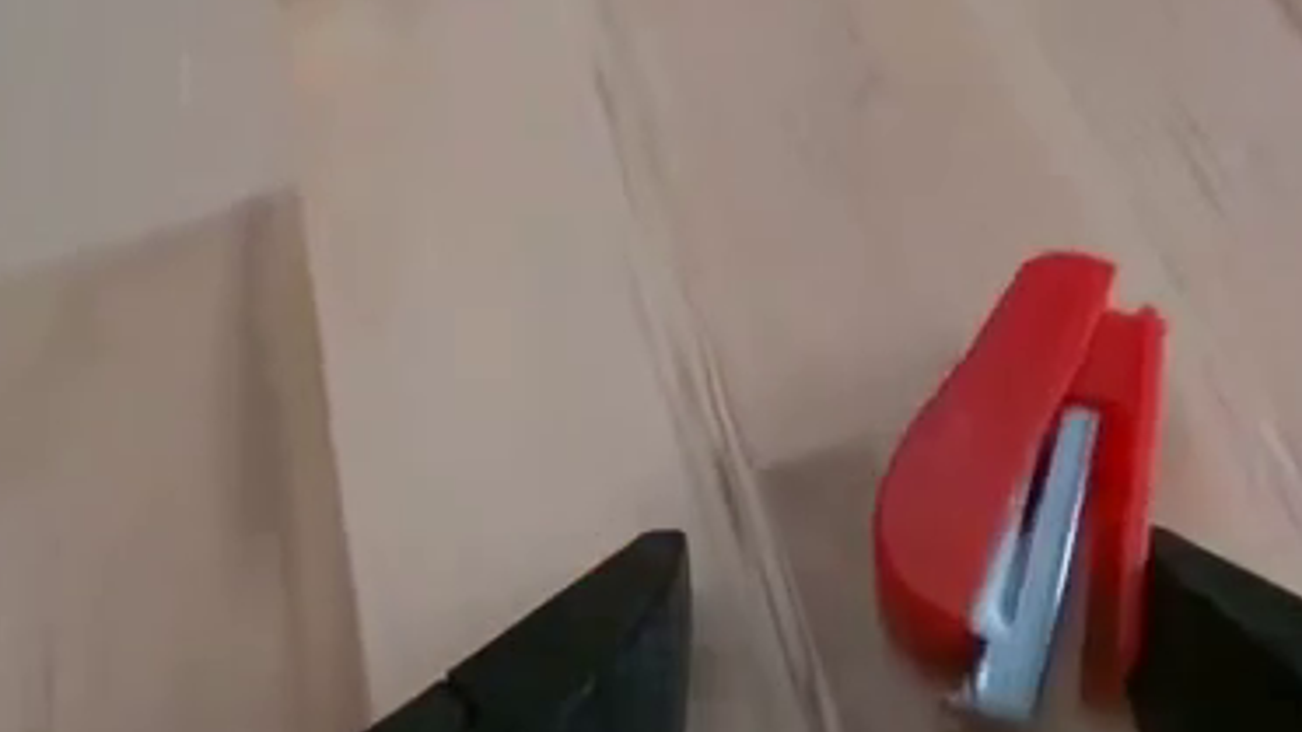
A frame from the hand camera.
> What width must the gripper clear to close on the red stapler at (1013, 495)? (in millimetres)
roughly 24 millimetres
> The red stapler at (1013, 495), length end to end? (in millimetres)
roughly 46 millimetres
